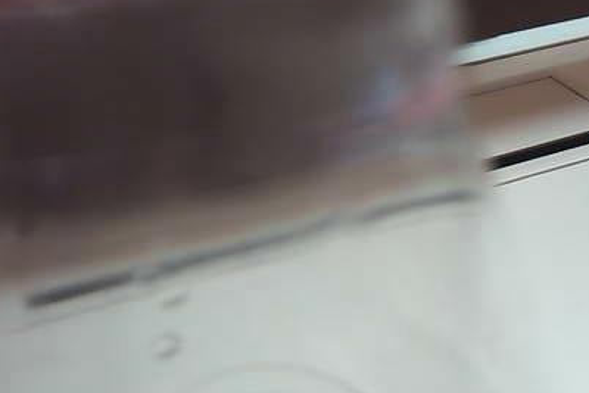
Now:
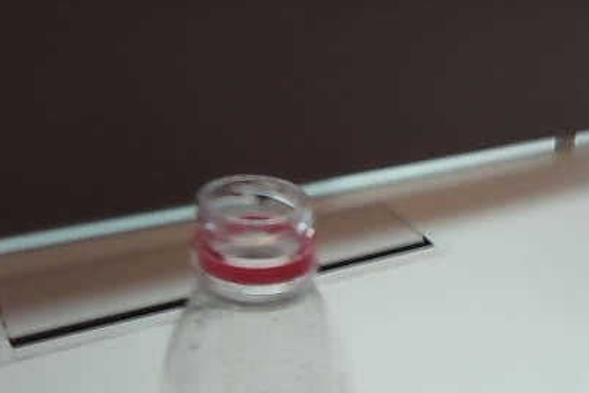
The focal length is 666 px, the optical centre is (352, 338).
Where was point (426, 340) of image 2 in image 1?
out of view
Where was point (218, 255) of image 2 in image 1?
moved
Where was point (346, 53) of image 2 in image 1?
out of view
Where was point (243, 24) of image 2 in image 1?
out of view
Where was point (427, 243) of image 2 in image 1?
out of view
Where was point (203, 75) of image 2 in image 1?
out of view
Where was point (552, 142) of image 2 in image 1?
out of view
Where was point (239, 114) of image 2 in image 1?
out of view
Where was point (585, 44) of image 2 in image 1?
out of view
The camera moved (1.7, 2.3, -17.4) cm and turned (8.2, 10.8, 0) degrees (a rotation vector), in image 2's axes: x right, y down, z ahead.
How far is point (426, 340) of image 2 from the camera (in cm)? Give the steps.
Same point in image 1: out of view, so can't triangulate
Estimated depth ≈ 51.0 cm
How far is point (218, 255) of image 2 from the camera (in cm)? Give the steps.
Same point in image 1: it moved, so can't triangulate
Estimated depth ≈ 16.7 cm
